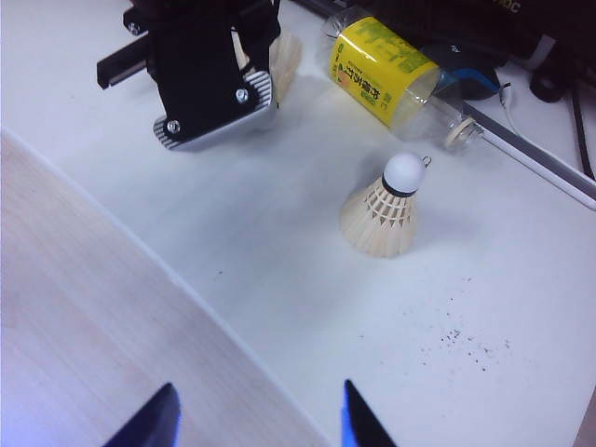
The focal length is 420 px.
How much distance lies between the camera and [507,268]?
0.340 meters

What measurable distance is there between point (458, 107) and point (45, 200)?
382 mm

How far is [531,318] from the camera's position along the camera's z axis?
12.61 inches

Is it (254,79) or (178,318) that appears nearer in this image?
(254,79)

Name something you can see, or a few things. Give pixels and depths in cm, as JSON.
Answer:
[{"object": "upright shuttlecock", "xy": [382, 217], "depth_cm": 30.9}]

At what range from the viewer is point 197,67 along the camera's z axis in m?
0.239

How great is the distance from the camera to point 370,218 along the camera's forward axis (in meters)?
0.315

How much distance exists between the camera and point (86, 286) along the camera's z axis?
0.352 metres

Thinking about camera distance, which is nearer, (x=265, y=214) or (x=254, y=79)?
(x=254, y=79)

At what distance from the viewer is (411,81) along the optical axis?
14.10 inches

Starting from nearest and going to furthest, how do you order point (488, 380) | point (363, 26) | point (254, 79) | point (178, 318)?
point (254, 79) → point (488, 380) → point (178, 318) → point (363, 26)

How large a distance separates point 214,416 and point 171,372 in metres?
0.047

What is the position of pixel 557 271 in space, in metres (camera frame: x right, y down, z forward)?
(0.206, 0.040, 0.345)

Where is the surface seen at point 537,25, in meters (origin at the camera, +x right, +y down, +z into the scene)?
(0.205, -0.172, 0.371)

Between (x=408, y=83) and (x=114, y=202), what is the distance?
0.847ft

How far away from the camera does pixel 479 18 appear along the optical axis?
1.491 ft

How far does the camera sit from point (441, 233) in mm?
351

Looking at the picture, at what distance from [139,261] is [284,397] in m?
0.178
